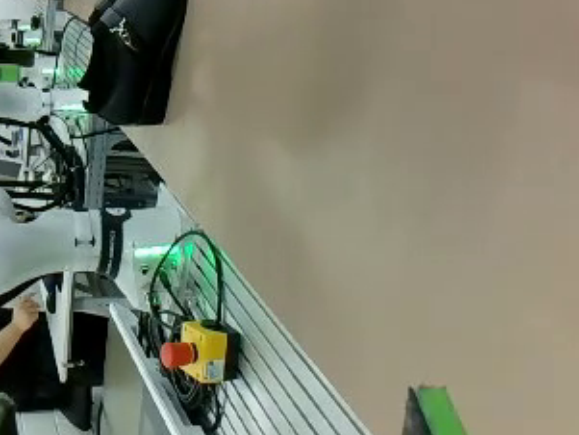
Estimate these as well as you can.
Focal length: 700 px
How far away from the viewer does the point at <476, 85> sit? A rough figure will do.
Approximately 0.36 meters.
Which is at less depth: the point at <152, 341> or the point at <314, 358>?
The point at <314, 358>.
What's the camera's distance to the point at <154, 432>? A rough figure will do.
Approximately 1.14 meters.
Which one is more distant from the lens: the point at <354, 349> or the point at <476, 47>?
The point at <354, 349>.
